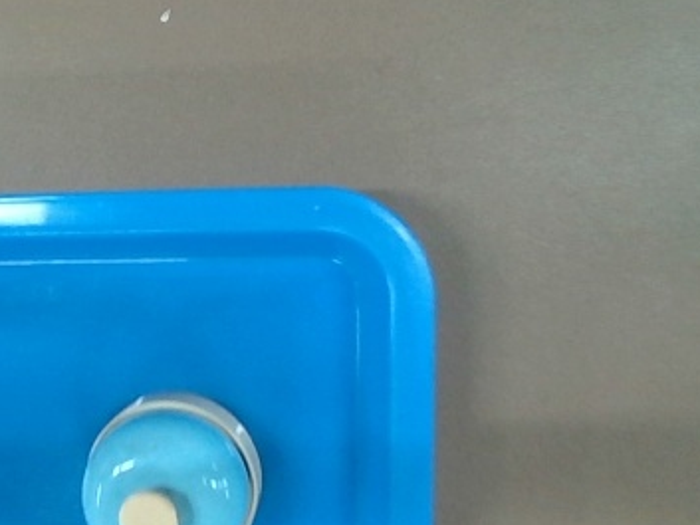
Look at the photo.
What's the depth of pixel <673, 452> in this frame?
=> 279 millimetres
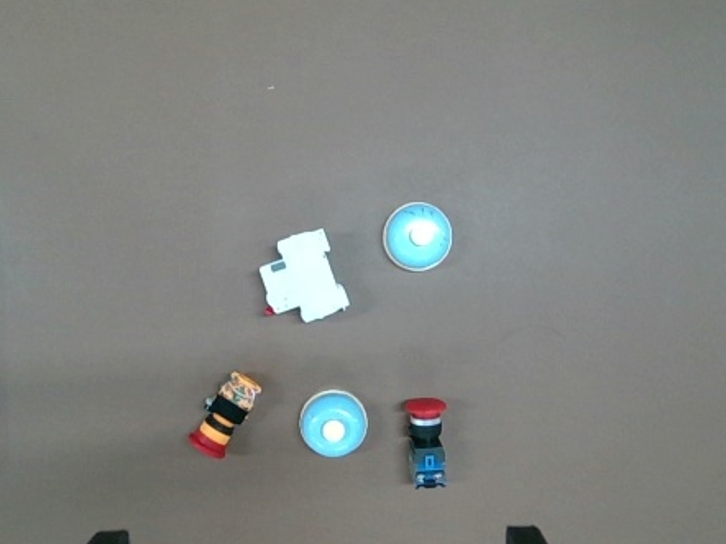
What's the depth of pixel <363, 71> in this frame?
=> 605 millimetres
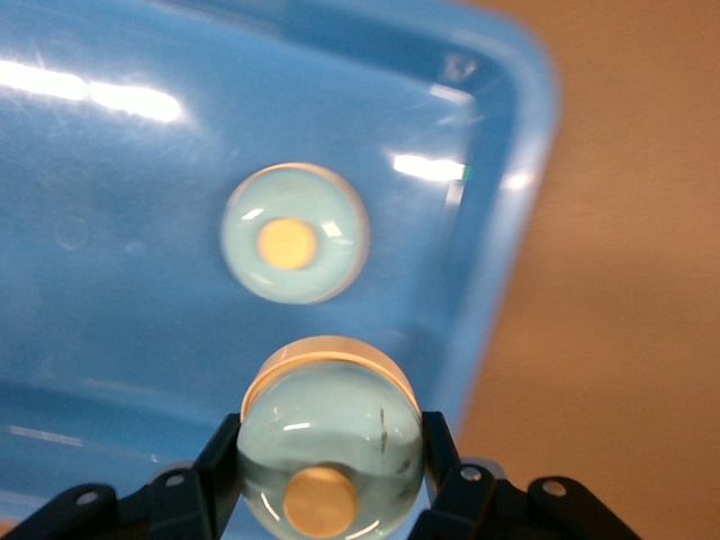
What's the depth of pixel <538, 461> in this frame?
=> 240 millimetres
